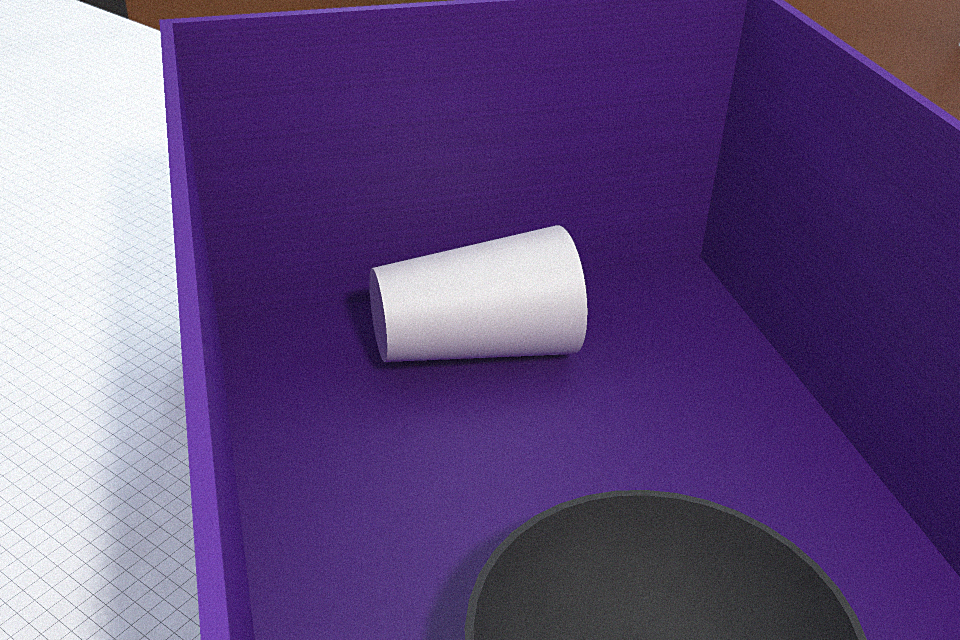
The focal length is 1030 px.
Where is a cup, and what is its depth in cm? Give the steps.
Pixel: (483, 300)
Endpoints: (469, 246), (488, 357)
Span in pixels = √((488 − 469)² + (357 − 246)²) = 113 px
Real span ≈ 5.6 cm
Distance = focal length × real span / span in pixels = 1030 × 5.6 / 113 = 51.0 cm
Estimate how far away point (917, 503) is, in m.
0.46
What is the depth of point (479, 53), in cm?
51.4
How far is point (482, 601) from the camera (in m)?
0.36
